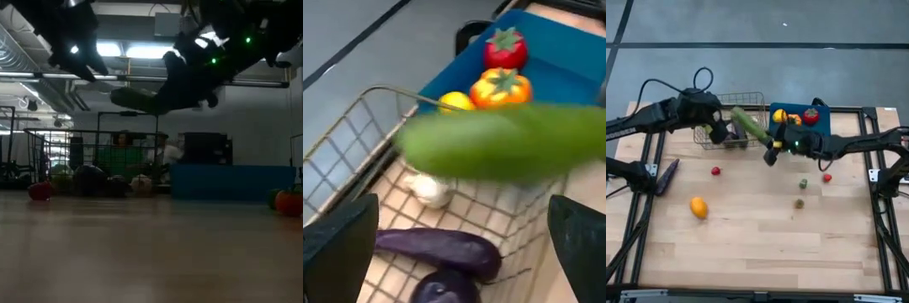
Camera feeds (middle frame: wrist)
Q: Could you tell me the side and height adjustment to line the gripper up with the orange tomato seen at <502, 86>? [centimeters] Digits only. Count right and down as positive.
A: [+7.1, -0.3]
Q: Determine the vertical component, in the gripper camera image, of the red tomato seen at <504, 48>'s offset from the gripper's pointing line. [centimeters] Digits only. Count down as positive.
A: -5.0
Q: In the photo, does the white garlic seen at <425, 188> appear to the left of the hand? (Y/N)
A: Y
Q: How much lateral travel brings the tool tip in line with the red tomato seen at <504, 48>? [centimeters] Digits only. Count right as positive.
A: +8.5
